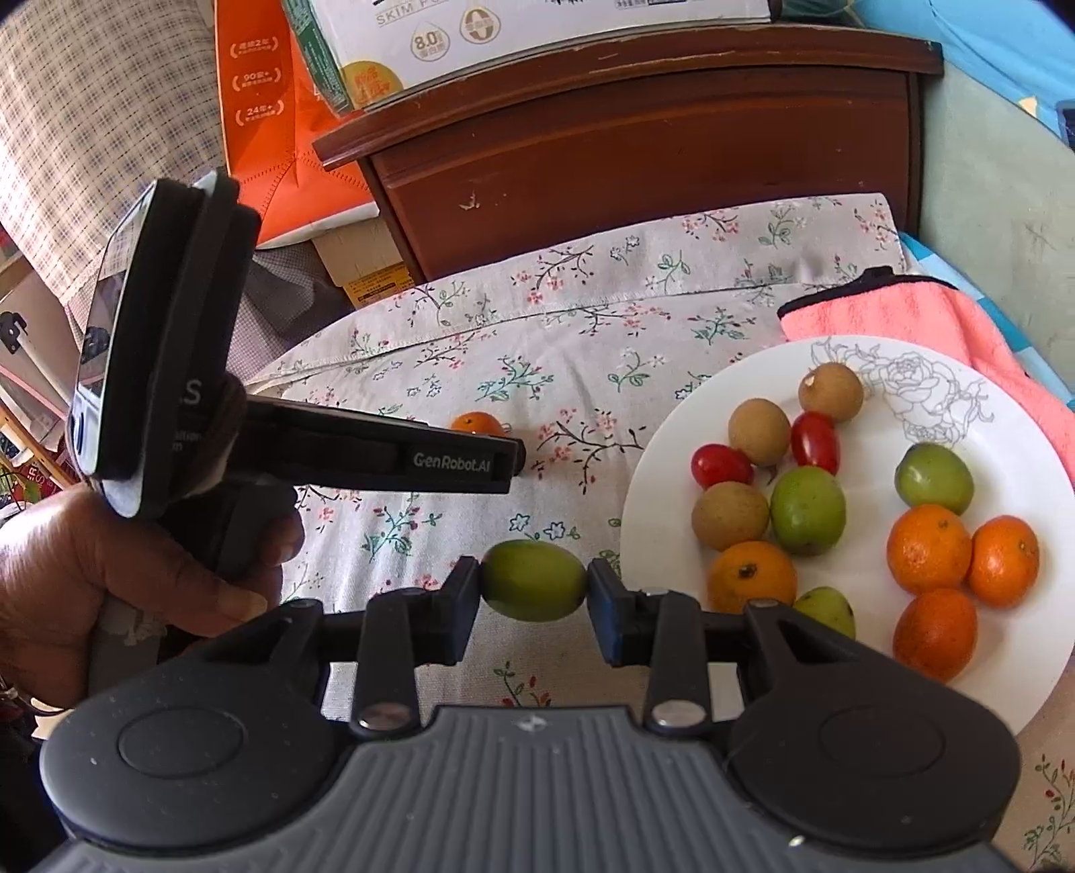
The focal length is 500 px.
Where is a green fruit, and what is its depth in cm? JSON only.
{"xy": [531, 580], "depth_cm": 12.8}
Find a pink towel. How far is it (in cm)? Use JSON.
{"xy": [924, 310], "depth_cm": 20.1}
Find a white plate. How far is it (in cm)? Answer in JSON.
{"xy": [920, 395], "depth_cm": 18.1}
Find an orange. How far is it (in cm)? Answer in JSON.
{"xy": [927, 550], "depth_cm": 12.5}
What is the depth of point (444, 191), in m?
0.343
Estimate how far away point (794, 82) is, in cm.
24.6
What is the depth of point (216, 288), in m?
0.114
